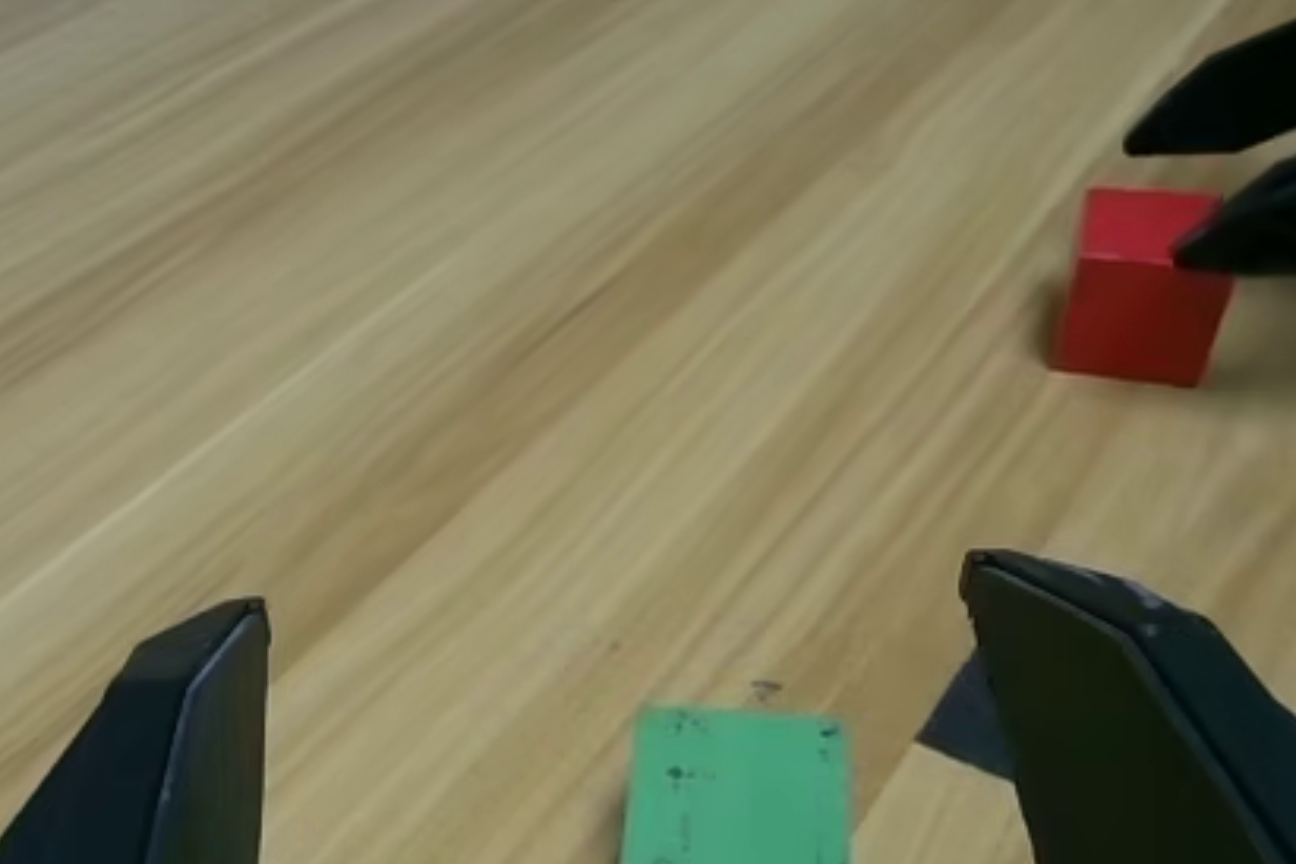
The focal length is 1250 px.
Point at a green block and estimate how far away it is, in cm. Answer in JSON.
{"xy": [736, 849], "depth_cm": 22.8}
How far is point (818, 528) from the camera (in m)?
0.339
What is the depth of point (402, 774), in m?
0.294
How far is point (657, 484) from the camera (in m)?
0.356
